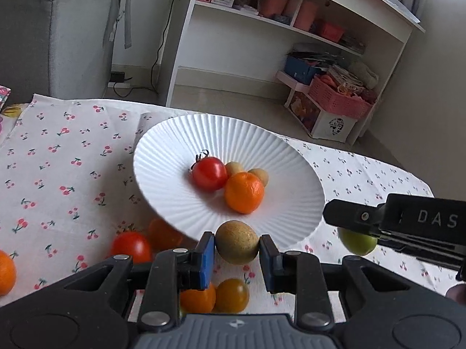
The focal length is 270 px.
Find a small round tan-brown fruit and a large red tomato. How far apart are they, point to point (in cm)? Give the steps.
Small round tan-brown fruit: pixel (235, 238), depth ~ 14.2 cm
Large red tomato: pixel (208, 170), depth ~ 29.1 cm
Gap in the image plane ~ 4.9 cm
Depth gap = 29.1 - 14.2 = 14.9 cm
Straight-line distance = sqrt(gap in the image plane**2 + depth gap**2) = sqrt(4.9**2 + 14.9**2) = 15.7 cm
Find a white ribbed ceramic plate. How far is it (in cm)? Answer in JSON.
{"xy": [290, 210], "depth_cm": 29.2}
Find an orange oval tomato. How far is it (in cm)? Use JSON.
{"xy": [192, 300], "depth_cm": 19.1}
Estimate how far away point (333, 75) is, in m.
1.149
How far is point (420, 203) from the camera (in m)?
0.100
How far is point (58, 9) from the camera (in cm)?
26.2
